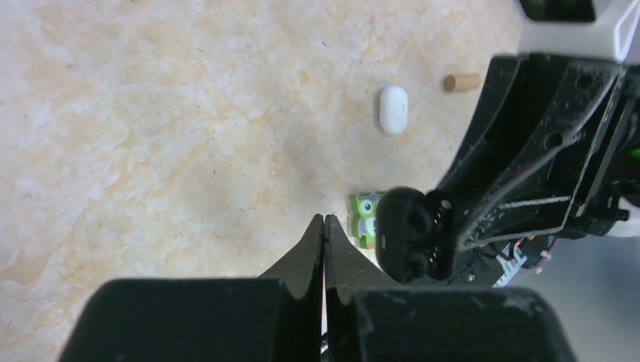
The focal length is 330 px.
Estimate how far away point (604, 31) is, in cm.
17.7
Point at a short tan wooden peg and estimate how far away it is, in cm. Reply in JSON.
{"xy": [461, 81], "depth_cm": 47.7}
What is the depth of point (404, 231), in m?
0.188
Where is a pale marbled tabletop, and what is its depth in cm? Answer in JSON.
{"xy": [151, 151], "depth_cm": 34.8}
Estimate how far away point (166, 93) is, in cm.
35.9
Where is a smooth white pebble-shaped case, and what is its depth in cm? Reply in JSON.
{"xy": [393, 109], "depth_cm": 43.3}
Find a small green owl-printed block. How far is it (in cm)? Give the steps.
Location: (364, 219)
Edges: (367, 193), (367, 249)
Apparent size = 249 − 193 = 56 px
Real size ≈ 7.0 cm
Distance from the camera = focal length × real size / apparent size = 330 × 7.0 / 56 = 41.2 cm
